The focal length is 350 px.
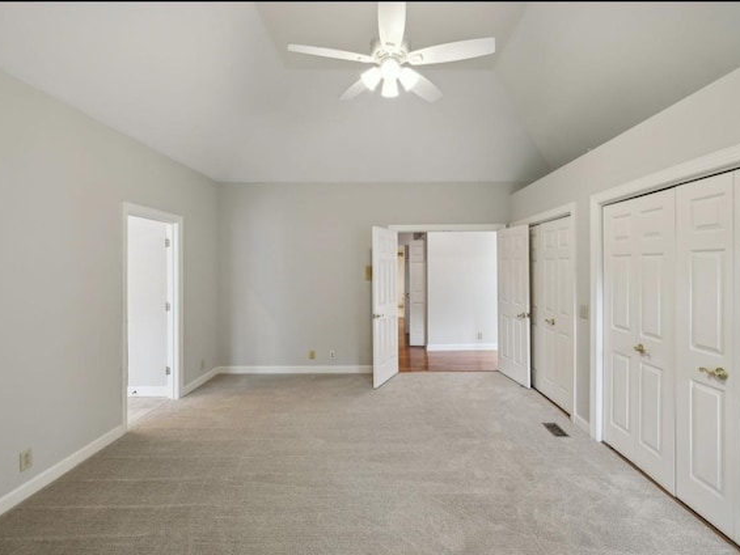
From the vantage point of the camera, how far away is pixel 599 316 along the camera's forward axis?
292 centimetres

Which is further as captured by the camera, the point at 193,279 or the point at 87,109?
the point at 193,279

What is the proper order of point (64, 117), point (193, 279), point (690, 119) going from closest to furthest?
point (690, 119), point (64, 117), point (193, 279)

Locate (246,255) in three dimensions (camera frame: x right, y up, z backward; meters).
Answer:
(-1.74, 0.31, -5.06)

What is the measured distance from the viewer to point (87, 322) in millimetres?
2828

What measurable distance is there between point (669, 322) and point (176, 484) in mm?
3455

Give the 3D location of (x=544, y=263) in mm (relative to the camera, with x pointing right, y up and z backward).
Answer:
(2015, 158, -3999)

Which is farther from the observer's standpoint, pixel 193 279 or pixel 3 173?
pixel 193 279

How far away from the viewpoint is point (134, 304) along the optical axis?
4.16m

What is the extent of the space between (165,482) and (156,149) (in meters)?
3.08

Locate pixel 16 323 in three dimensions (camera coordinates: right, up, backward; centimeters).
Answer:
(-221, -29, -228)

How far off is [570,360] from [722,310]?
165cm

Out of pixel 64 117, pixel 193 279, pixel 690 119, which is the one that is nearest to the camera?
pixel 690 119

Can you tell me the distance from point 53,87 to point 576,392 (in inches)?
189

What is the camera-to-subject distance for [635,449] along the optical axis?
8.29ft

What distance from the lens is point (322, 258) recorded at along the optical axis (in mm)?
5073

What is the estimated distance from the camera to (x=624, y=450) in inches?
105

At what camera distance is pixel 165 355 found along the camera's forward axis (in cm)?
414

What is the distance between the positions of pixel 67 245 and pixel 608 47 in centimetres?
421

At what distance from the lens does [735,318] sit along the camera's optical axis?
1798 millimetres

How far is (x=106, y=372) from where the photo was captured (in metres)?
3.02

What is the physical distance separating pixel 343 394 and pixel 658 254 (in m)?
3.28
